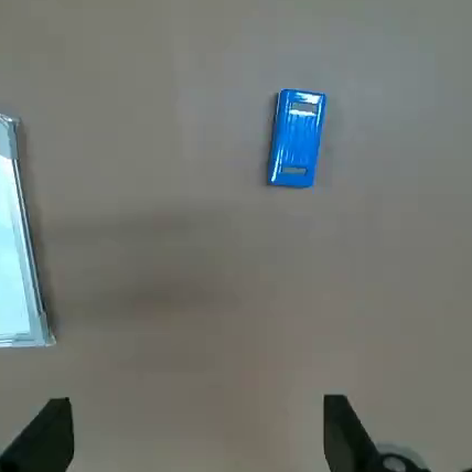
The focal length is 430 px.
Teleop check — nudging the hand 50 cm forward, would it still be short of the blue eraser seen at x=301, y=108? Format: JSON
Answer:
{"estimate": false}
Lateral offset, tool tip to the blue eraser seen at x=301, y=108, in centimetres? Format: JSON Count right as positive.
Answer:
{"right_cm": 9.4}
